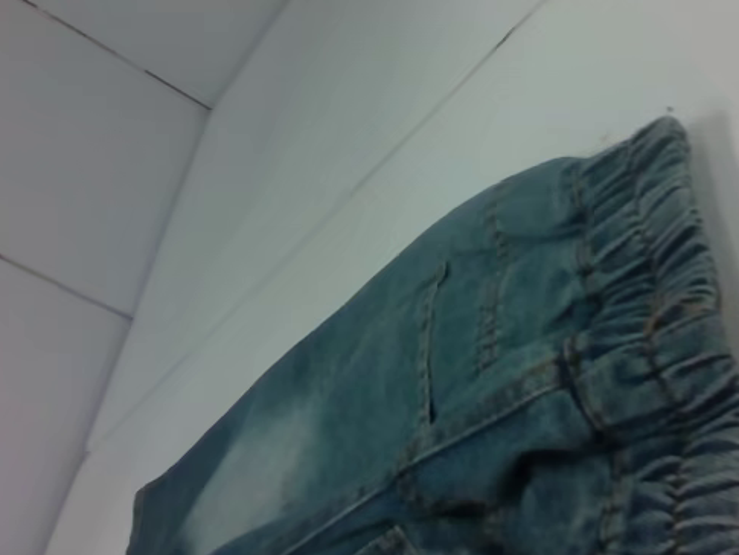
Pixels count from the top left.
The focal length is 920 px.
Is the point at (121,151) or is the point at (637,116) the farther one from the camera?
My answer is the point at (121,151).
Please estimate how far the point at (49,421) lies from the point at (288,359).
The distance is about 55.4 centimetres.
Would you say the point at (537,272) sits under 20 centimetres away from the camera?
no
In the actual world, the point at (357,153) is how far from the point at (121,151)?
Roughly 61.0 centimetres in a straight line.
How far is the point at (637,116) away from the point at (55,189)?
88.5 centimetres
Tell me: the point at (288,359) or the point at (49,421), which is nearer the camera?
The point at (288,359) is nearer.
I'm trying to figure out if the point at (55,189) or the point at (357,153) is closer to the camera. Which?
Pretty sure it's the point at (357,153).
